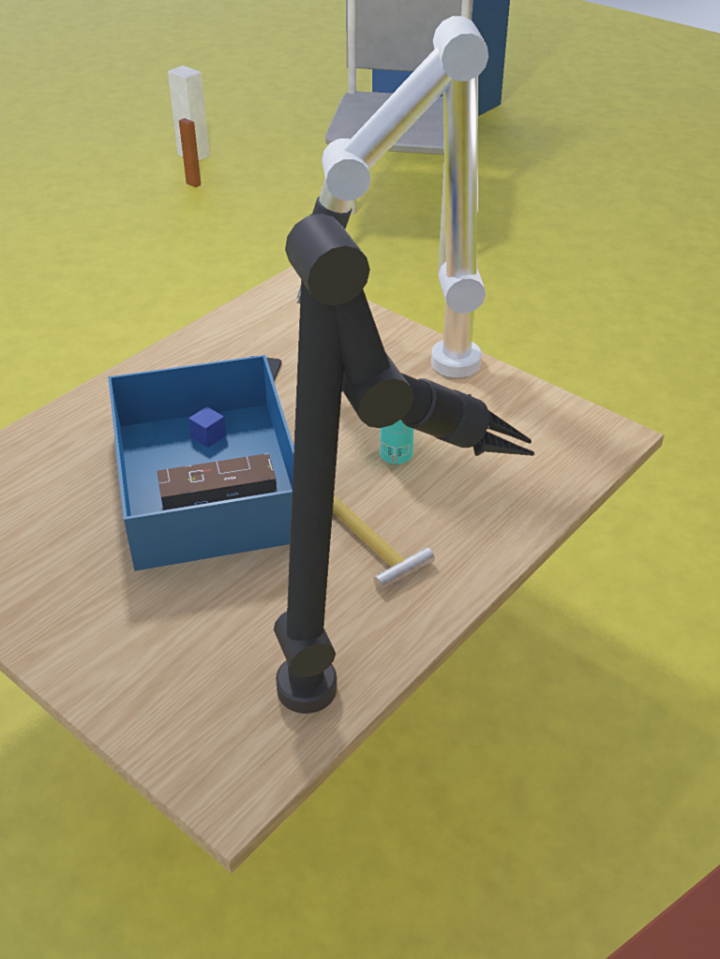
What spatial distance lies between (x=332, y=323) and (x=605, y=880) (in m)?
1.349

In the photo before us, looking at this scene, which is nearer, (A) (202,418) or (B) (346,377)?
(B) (346,377)

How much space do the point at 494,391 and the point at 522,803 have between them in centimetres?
83.0

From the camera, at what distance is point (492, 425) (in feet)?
4.466

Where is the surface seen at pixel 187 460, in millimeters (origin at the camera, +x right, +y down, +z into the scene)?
(-325, -36, 1960)

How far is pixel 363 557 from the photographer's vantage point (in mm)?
1773

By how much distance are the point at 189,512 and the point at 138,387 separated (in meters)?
0.399

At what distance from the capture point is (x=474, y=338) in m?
3.339

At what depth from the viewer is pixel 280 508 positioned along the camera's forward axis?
1.737 m

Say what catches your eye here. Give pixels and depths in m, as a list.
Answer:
- box [217, 481]: 1.805 m

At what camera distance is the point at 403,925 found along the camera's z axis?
6.262 ft

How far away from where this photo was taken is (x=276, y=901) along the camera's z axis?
76.52 inches

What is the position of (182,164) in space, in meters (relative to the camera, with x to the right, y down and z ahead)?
(-0.731, -1.298, 4.297)

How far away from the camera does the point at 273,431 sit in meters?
2.025

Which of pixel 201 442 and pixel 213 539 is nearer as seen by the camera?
pixel 213 539

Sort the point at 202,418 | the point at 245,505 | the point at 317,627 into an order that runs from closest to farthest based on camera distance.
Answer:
the point at 317,627
the point at 245,505
the point at 202,418

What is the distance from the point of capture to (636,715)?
7.392 ft

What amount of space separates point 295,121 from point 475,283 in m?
2.914
